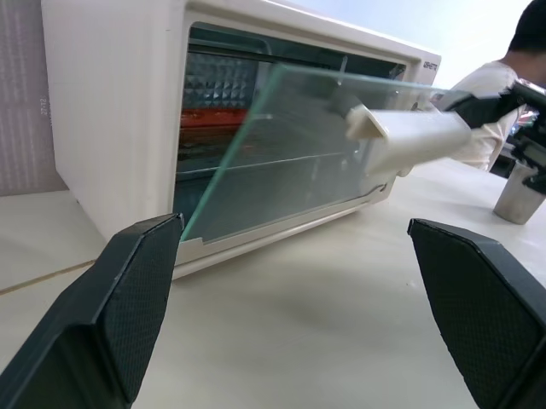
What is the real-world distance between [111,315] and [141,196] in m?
0.155

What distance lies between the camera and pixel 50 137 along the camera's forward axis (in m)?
0.330

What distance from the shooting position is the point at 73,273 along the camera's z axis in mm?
269

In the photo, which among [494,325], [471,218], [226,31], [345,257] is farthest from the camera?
[471,218]

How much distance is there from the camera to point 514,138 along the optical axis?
285 mm

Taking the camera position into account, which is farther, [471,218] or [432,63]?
[471,218]

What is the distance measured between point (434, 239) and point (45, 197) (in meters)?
0.385

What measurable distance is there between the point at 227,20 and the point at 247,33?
21 millimetres

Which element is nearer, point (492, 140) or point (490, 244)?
point (490, 244)

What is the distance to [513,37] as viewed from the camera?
90.5cm

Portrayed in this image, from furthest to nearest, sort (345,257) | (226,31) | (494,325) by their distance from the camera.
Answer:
(345,257)
(226,31)
(494,325)

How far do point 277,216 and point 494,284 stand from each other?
0.231 m

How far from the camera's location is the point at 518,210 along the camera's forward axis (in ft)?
1.653

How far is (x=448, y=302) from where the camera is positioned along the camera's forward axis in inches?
3.19

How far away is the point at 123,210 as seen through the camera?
0.233 m

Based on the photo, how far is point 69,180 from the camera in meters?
0.319

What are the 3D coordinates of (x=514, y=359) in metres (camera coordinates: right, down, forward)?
(0.045, 0.028, 0.061)

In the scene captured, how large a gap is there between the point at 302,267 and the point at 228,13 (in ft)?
0.737

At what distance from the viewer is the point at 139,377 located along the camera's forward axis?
70 mm

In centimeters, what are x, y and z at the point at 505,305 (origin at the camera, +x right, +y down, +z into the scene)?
(4.5, 1.9, 6.3)

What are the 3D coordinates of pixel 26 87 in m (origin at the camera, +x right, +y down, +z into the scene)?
(-0.222, -0.108, 0.300)

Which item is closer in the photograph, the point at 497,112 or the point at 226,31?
the point at 226,31

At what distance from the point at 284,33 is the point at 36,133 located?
267 millimetres
